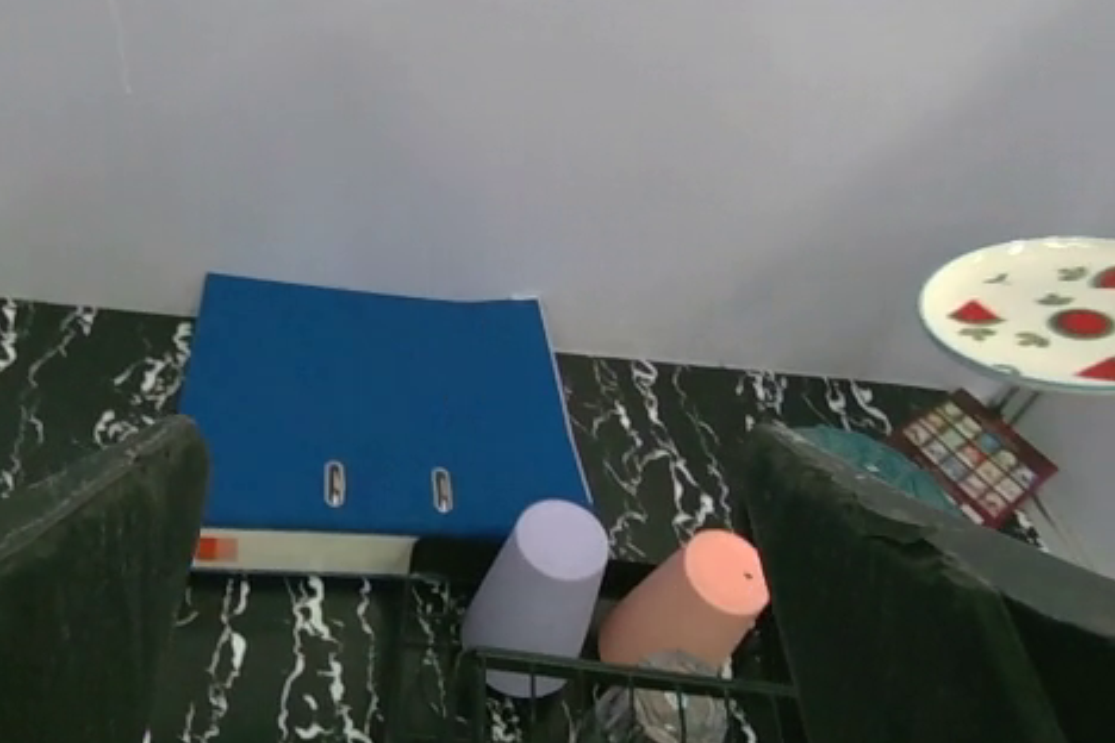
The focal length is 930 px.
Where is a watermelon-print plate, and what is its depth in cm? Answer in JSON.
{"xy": [1039, 313], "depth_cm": 66.2}
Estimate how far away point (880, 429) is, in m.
0.974
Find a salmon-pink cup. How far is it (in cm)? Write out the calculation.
Location: (701, 598)
Edge pixels: (650, 573), (729, 659)
Size in the image = √((729 − 650)² + (659 − 573)²) = 117 px
Actual size ≈ 7.2 cm
Depth = focal length × actual size / size in the image = 930 × 7.2 / 117 = 57.2 cm
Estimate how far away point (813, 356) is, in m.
1.002
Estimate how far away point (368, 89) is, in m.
0.735
